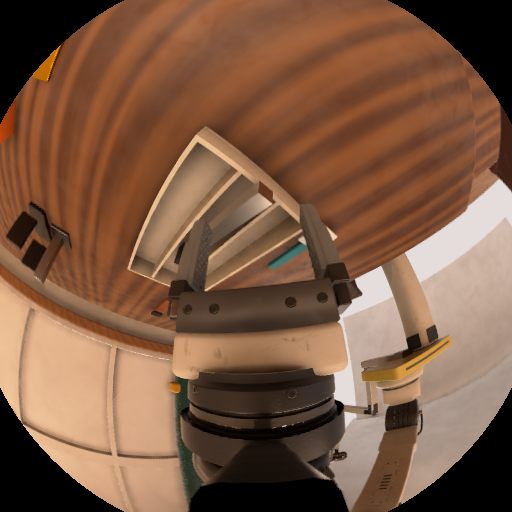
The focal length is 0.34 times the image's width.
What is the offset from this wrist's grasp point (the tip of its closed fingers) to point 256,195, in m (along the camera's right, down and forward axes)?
(0.002, -0.018, 0.000)

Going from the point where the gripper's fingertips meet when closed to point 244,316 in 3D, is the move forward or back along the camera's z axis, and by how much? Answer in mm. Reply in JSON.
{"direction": "back", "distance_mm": 62}

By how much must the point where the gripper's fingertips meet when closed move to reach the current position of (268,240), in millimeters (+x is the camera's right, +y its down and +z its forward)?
(17, 9, 87)

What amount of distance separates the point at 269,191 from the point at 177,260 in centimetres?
15.5

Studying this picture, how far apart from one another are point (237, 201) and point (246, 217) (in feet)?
0.054

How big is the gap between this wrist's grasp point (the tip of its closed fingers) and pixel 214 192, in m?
0.053

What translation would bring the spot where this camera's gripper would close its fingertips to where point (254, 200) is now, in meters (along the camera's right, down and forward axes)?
(0.001, -0.016, 0.005)

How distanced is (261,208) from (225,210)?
0.041 m

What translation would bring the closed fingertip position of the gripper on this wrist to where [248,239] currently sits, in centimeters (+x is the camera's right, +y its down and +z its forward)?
(-0.8, 0.6, 10.7)

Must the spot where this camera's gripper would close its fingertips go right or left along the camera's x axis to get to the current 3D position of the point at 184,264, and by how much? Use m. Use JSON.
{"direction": "left", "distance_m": 0.041}

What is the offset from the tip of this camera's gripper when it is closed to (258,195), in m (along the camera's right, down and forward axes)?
(0.004, -0.018, 0.000)

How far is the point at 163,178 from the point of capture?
15.6 cm

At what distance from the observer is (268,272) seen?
316 millimetres

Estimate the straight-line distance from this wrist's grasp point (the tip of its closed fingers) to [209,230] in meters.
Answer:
0.034

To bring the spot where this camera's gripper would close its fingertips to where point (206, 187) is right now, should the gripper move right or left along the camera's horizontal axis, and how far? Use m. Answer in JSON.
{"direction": "left", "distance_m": 0.050}

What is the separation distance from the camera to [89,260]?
0.861 ft

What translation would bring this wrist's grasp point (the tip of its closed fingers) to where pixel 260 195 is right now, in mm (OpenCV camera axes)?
(5, -18, 0)

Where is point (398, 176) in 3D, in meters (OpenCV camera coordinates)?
(0.182, -0.101, 0.152)

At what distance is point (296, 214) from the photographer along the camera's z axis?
0.544 ft

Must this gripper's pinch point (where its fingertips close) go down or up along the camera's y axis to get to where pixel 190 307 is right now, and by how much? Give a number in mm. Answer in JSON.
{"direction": "down", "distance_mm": 51}
